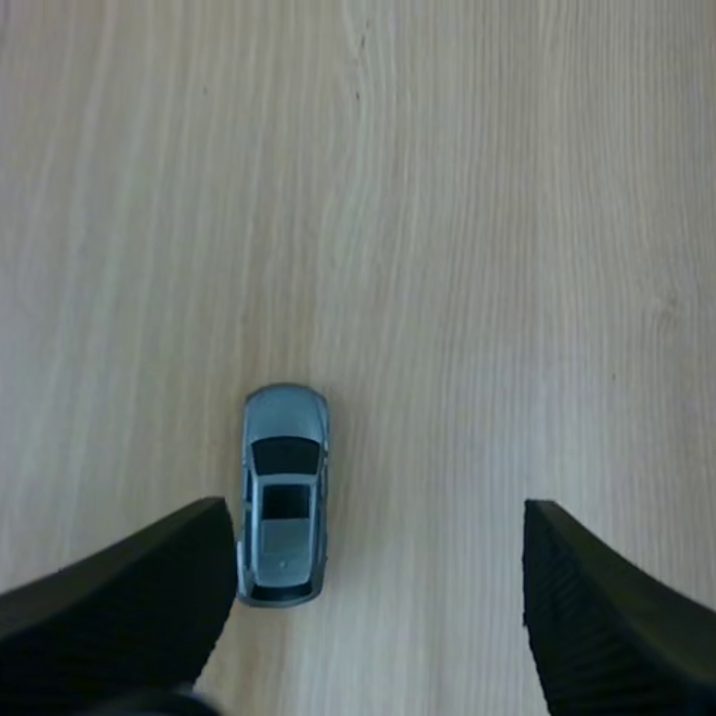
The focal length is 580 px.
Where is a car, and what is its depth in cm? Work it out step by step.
Pixel: (285, 433)
Edge pixels: (281, 606), (285, 384)
Span in pixels = sqrt((285 - 281)**2 + (606 - 384)**2) = 222 px
Real span ~ 6.7 cm
Depth = focal length * real span / span in pixels = 580 * 6.7 / 222 = 17.5 cm
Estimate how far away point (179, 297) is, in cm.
19.2
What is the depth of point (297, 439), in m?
0.179
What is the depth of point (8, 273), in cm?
17.9
